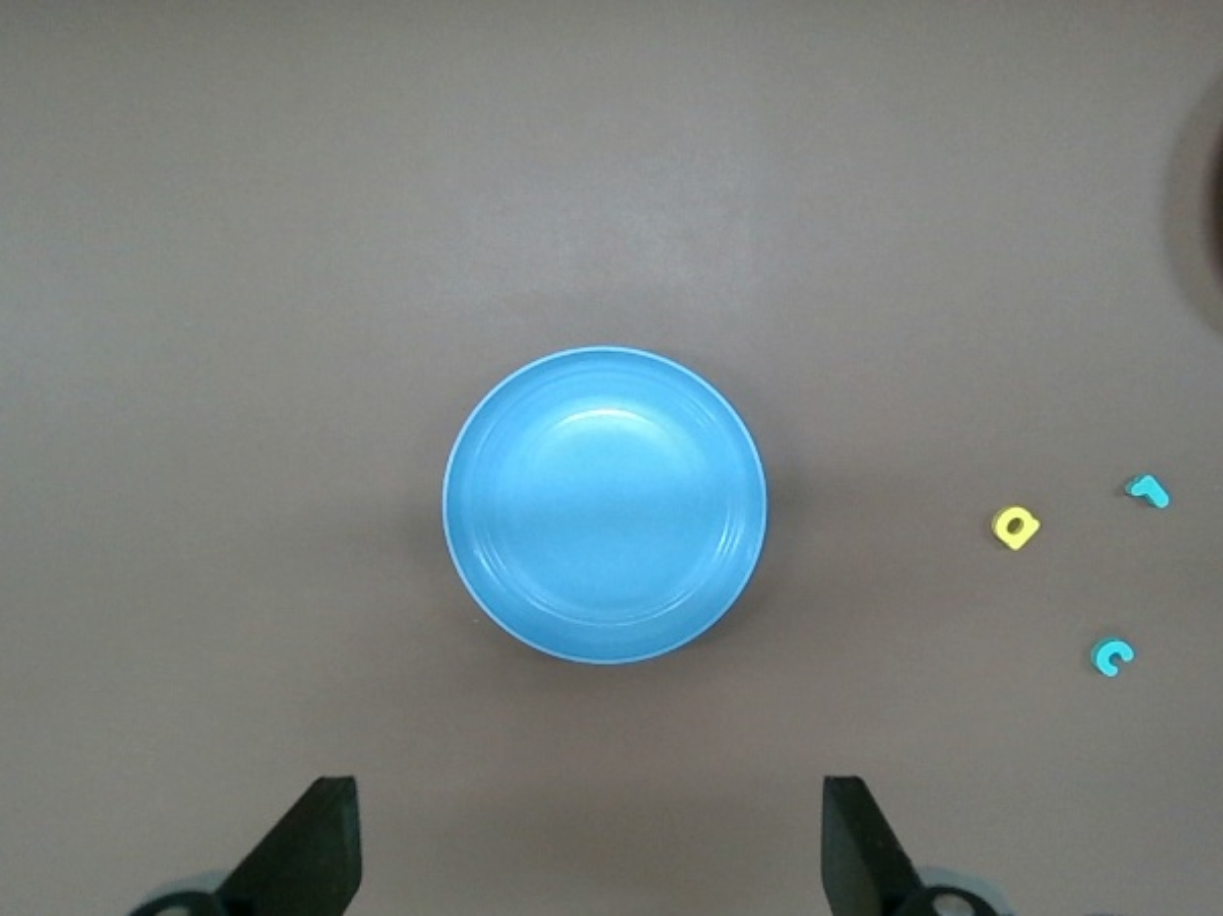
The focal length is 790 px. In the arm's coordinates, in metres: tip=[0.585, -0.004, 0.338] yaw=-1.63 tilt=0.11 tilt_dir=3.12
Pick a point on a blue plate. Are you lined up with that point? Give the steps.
Blue plate: at (606, 506)
Where the gripper would land: (623, 488)
Offset right in the picture ≈ -0.010 m
Offset up in the picture ≈ -0.012 m
Picture right, in the arm's axes = (cos(yaw), sin(yaw)) = (cos(-1.63), sin(-1.63)) = (-0.059, -0.998)
Picture up, in the arm's axes = (-sin(yaw), cos(yaw)) = (0.998, -0.059)
Move = offset right × picture right + offset up × picture up = -0.010 × (-0.059, -0.998) + (-0.012) × (0.998, -0.059) = (-0.011, 0.011) m
Goal = tip + move = (0.585, -0.004) + (-0.011, 0.011) = (0.574, 0.007) m
Length of the move = √((-0.011)² + 0.011²) = 0.016 m
Lined up (within 0.02 m)? 0.016 < 0.02, so yes
